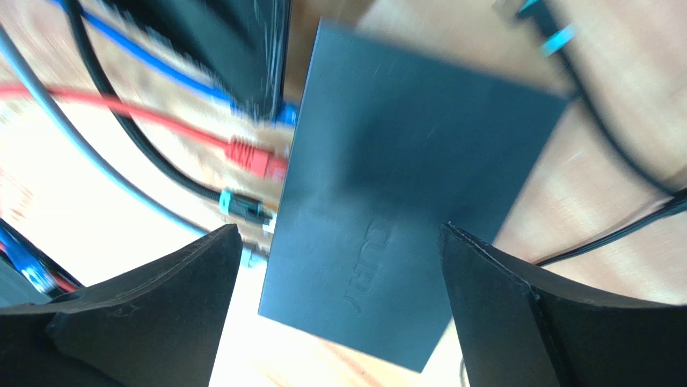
**I need to know whether the red plug at (254, 157) is less than 90mm from the hand's fingertips.**
Yes

**Please report the distance between the fingertips and the blue plug at (284, 113).**
Roughly 57mm

**Which direction and how far sideways to align the fingertips with the switch at (403, 201)?**
30mm to the right

**Report the distance the switch at (403, 201) lies ahead of the fingertips along the gripper's heading.**
Roughly 14mm

